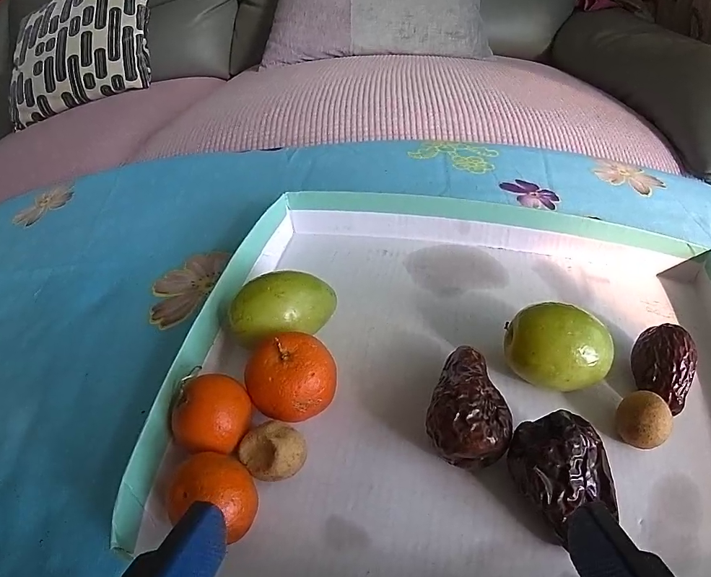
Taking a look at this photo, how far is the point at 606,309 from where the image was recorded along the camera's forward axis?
0.23 m

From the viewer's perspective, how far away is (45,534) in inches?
5.75

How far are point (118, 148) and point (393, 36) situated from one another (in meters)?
0.48

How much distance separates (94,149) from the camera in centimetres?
56.6

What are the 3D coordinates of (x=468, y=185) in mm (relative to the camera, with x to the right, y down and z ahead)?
(88, -85, 340)

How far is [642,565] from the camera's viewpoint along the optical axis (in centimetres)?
6.2

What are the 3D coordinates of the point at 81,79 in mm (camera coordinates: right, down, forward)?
(-580, -480, 740)

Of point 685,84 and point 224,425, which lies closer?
point 224,425

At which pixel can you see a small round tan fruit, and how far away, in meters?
[643,418], 0.151 meters

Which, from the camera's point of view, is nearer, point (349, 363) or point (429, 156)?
point (349, 363)

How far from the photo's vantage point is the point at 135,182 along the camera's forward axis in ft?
1.30

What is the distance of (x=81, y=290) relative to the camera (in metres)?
0.28

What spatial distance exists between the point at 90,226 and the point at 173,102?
0.51 m

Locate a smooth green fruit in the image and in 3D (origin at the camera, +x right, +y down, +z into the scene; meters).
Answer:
(280, 308), at (-0.034, 0.008, 0.198)

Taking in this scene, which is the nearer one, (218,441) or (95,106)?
(218,441)

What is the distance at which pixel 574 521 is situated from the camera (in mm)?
92

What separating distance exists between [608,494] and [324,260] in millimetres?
200

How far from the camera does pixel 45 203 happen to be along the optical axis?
0.41 metres

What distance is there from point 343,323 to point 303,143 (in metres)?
0.30
